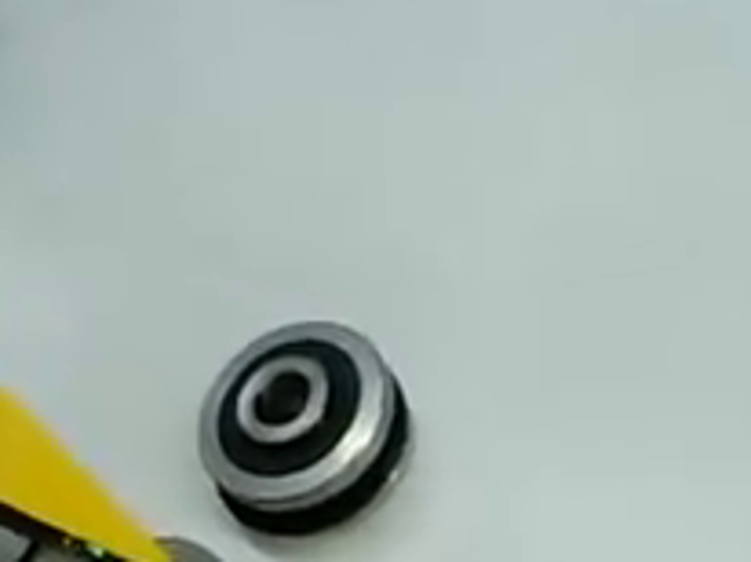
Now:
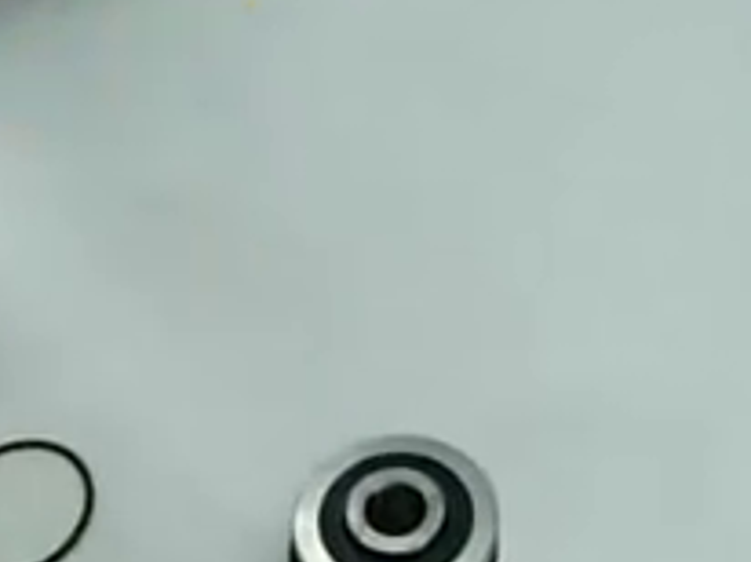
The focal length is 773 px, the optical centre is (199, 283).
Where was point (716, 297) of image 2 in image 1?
[582, 86]
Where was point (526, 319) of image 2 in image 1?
[396, 178]
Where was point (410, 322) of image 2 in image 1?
[288, 224]
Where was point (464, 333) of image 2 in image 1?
[340, 215]
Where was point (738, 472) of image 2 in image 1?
[644, 245]
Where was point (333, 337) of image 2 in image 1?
[223, 264]
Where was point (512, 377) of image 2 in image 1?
[392, 238]
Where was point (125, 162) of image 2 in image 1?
[22, 181]
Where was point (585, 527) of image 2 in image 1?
[494, 354]
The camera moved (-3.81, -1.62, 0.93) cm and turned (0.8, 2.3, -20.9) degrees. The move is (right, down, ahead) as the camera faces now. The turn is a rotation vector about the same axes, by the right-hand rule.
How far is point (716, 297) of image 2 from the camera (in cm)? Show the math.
Same point in image 1: (582, 86)
Lens distortion: too large to triangulate
Depth by eye ≈ 18.9 cm
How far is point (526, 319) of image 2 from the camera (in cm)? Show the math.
Same point in image 1: (396, 178)
Lens distortion: too large to triangulate
Depth by eye ≈ 20.1 cm
